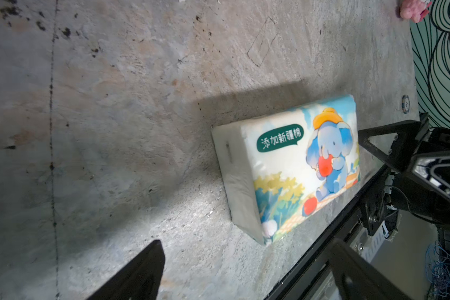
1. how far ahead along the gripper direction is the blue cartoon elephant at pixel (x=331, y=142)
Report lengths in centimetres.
Only counting the approach direction, the blue cartoon elephant at pixel (x=331, y=142) is forward of the fingertip plane by 9.1 cm.
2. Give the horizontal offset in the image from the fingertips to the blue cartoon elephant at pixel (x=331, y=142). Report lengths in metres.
In the left-right direction, the blue cartoon elephant at pixel (x=331, y=142) is displaced from the claw by 0.080 m to the right.
